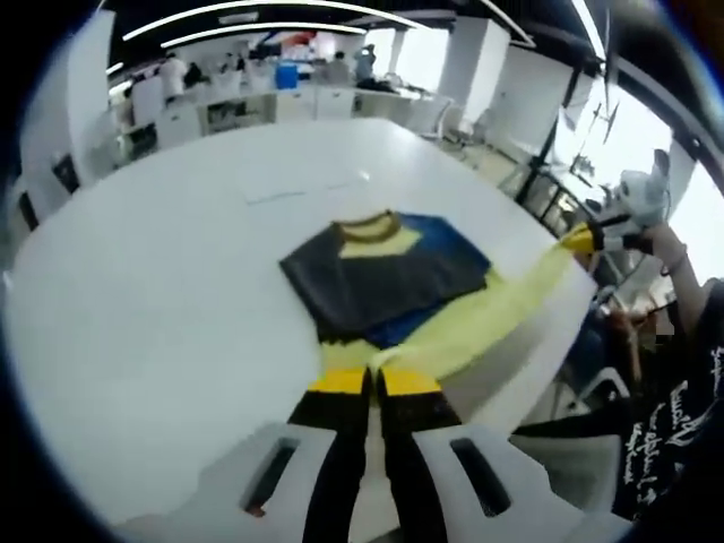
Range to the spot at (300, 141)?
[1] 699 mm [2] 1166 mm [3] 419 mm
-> [1] 699 mm
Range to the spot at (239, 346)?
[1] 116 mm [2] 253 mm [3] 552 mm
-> [2] 253 mm
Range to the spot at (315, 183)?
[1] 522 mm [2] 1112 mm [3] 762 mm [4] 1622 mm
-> [1] 522 mm
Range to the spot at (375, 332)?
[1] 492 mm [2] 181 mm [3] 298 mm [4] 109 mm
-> [3] 298 mm
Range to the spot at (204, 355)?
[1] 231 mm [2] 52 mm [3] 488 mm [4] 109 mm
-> [1] 231 mm
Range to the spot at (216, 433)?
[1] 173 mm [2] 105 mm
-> [1] 173 mm
